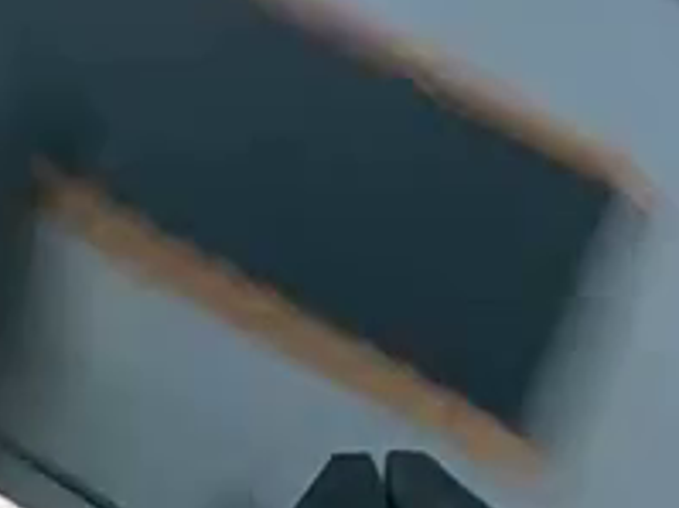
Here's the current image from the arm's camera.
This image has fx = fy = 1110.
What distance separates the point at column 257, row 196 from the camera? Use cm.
136.8 centimetres
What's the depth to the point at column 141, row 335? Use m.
1.384 metres
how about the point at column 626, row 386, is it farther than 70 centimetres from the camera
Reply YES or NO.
YES
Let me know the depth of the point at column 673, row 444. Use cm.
154.9 centimetres
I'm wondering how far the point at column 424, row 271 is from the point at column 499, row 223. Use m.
0.131 metres
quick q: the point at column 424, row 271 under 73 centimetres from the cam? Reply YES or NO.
NO
